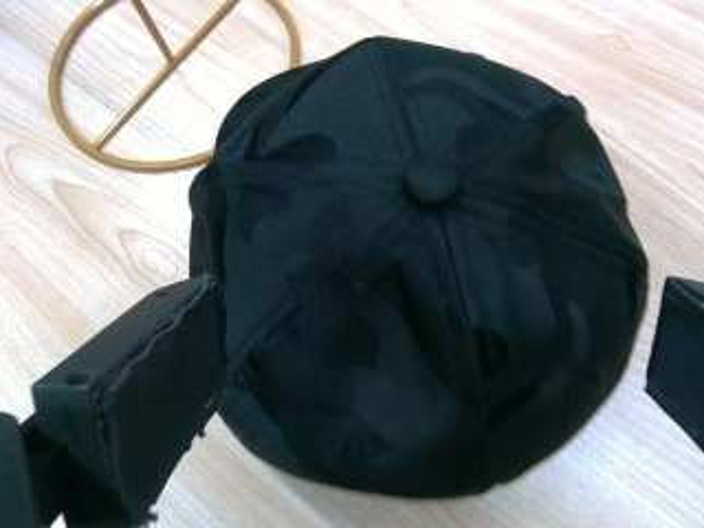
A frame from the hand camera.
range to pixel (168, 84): 0.305 m
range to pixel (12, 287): 0.268 m
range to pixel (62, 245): 0.274 m
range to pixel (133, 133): 0.295 m
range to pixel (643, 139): 0.258 m
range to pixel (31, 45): 0.327 m
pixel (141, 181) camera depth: 0.283 m
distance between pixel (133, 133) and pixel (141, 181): 0.035 m
